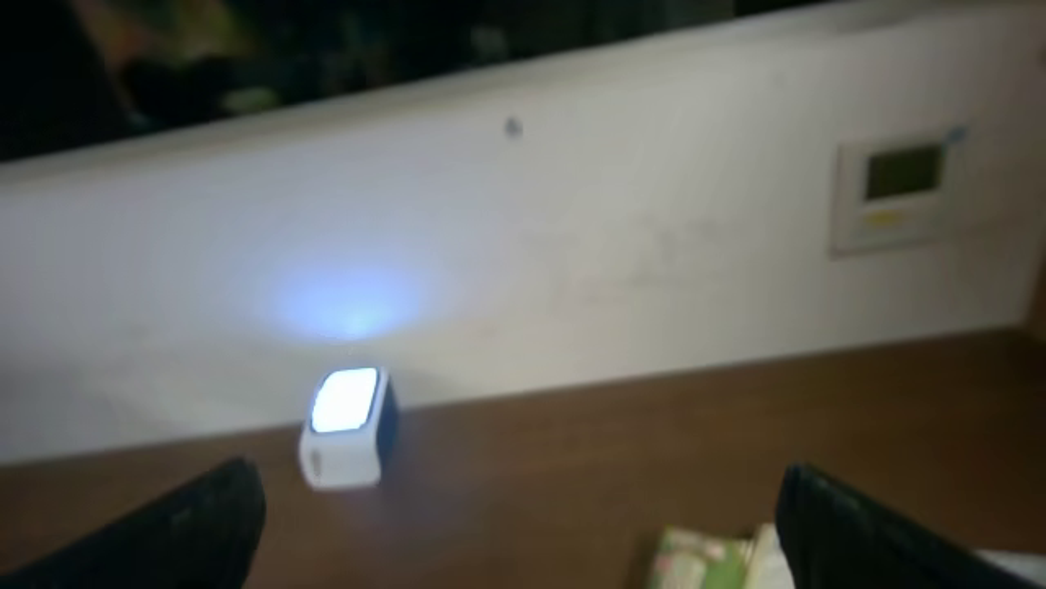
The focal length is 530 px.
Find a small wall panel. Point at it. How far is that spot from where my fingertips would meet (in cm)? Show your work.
Where the fingertips would meet: pixel (517, 487), depth ≈ 9.5 cm
Small wall panel: pixel (891, 193), depth ≈ 58.4 cm
Forward = object depth - fingertip depth = 58.4 - 9.5 = 48.9 cm
Right of the fingertips ≈ 41.5 cm
Down from the fingertips ≈ -14.4 cm
Distance = √(forward² + right² + down²) = √(48.9² + 41.5² + (-14.4)²) = 65.7 cm
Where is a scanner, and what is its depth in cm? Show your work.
Position in the image: (342, 429)
Edge pixels: (348, 368), (348, 488)
Size in pixels = 488 - 368 = 120 px
True size ≈ 13.9 cm
Depth = focal length · true size / size in pixels = 530 · 13.9 / 120 = 61.4 cm
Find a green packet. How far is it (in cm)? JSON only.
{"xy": [703, 562], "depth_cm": 38.1}
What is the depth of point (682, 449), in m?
0.56
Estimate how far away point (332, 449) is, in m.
0.58
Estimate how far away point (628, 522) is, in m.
0.49
